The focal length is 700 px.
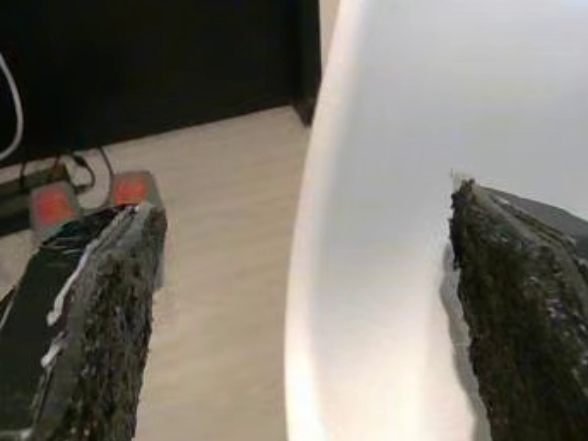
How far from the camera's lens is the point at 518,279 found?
85 mm

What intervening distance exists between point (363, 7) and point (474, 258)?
291 mm

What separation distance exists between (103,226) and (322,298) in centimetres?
37.0

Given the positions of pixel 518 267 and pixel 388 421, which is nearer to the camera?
pixel 518 267

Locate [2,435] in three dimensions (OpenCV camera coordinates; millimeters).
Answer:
(-25, 19, 61)

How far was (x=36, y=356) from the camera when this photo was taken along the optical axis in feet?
0.22

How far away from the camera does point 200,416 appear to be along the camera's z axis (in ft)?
3.00

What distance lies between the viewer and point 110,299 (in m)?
0.08

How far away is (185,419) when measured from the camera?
91.2 cm

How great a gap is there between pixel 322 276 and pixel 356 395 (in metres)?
0.08

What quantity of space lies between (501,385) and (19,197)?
1126 mm

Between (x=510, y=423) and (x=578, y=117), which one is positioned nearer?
(x=510, y=423)

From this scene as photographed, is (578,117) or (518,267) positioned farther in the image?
(578,117)

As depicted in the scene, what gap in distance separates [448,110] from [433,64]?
0.04 metres

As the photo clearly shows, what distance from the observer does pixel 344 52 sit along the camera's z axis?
37.6cm

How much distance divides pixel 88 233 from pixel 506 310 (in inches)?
2.08

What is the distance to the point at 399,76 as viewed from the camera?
1.312 feet

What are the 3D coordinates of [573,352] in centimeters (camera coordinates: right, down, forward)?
(2.7, 1.3, 7.3)

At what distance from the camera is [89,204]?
1.12 meters

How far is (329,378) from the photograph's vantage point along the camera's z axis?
0.47 metres

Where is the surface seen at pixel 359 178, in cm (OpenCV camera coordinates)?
(3.9, -2.6, 42.4)
